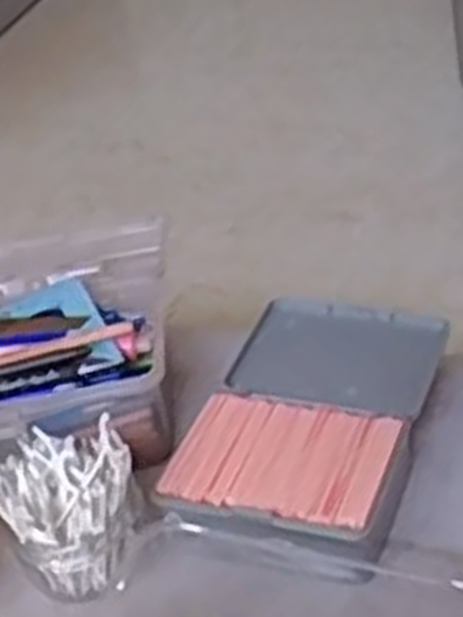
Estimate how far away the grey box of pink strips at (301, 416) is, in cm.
62.8
